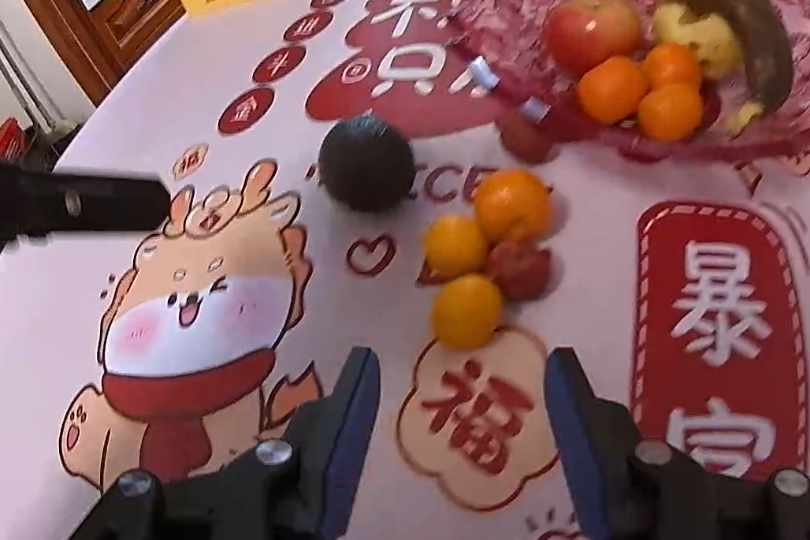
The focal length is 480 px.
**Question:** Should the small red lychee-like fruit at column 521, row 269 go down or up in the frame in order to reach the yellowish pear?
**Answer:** Up.

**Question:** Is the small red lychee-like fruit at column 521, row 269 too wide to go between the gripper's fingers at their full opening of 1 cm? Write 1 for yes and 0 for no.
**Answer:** 1

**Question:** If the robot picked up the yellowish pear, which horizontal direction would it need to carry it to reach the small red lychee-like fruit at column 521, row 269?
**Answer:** Left.

